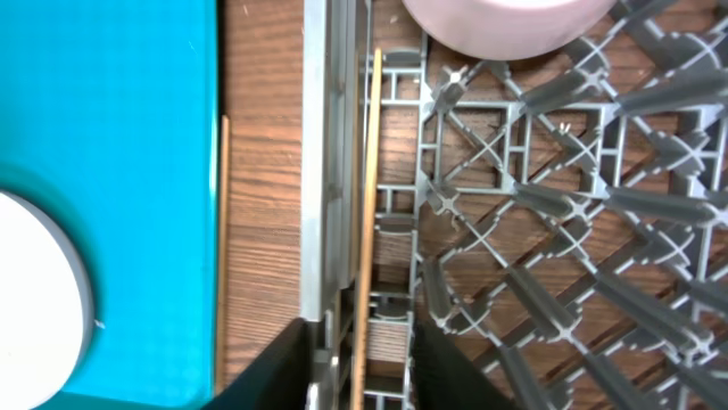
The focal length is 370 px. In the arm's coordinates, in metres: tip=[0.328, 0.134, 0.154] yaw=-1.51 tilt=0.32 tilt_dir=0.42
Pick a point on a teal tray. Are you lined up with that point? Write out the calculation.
Teal tray: pixel (109, 64)
Spot straight below the gripper: (387, 229)
Error right in the image: about -0.204 m
Error up in the image: about 0.112 m
Image right, in the arm's axes = (cos(yaw), sin(yaw)) = (cos(-1.51), sin(-1.51)) = (0.061, -0.998)
Image up, in the arm's axes = (-sin(yaw), cos(yaw)) = (0.998, 0.061)
Move = error right * image right + error up * image up = -0.204 * (0.061, -0.998) + 0.112 * (0.998, 0.061) = (0.099, 0.210) m
Goal = tip + move = (0.328, 0.134) + (0.099, 0.210) = (0.427, 0.344) m
Distance to move = sqrt(0.099^2 + 0.210^2) = 0.232 m
Lined up (within 0.02 m)? 0.232 >= 0.02, so no
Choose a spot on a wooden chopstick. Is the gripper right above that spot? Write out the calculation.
Wooden chopstick: pixel (375, 106)
Spot straight below the gripper: (387, 229)
Error right in the image: about -0.007 m
Error up in the image: about 0.076 m
Image right, in the arm's axes = (cos(yaw), sin(yaw)) = (cos(-1.51), sin(-1.51)) = (0.061, -0.998)
Image up, in the arm's axes = (-sin(yaw), cos(yaw)) = (0.998, 0.061)
Move = error right * image right + error up * image up = -0.007 * (0.061, -0.998) + 0.076 * (0.998, 0.061) = (0.075, 0.012) m
Goal = tip + move = (0.328, 0.134) + (0.075, 0.012) = (0.403, 0.146) m
Distance to move = sqrt(0.075^2 + 0.012^2) = 0.076 m
Lined up (within 0.02 m)? 0.076 >= 0.02, so no
